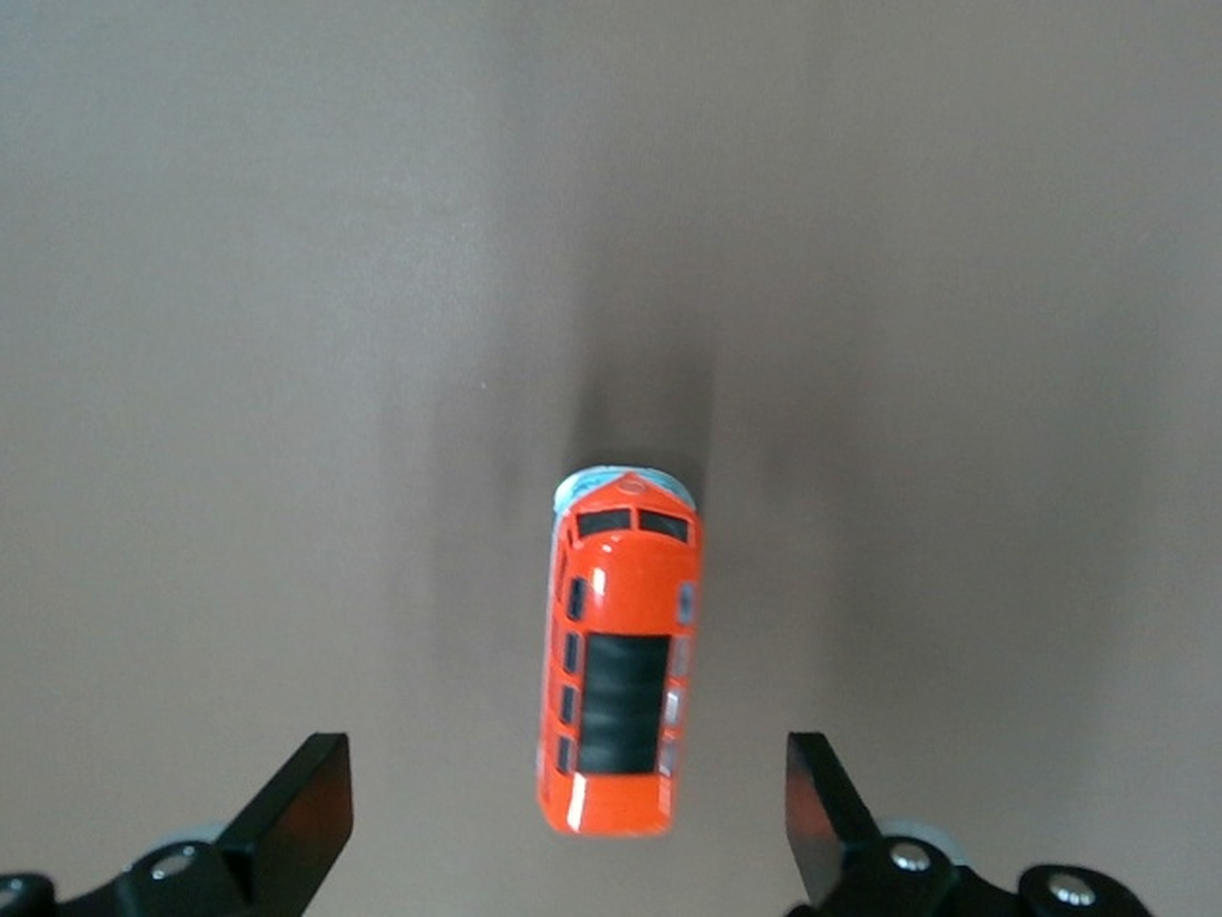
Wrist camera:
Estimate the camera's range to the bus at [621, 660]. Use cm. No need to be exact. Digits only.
23
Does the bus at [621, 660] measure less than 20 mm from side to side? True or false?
false
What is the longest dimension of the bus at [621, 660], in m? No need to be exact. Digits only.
0.12
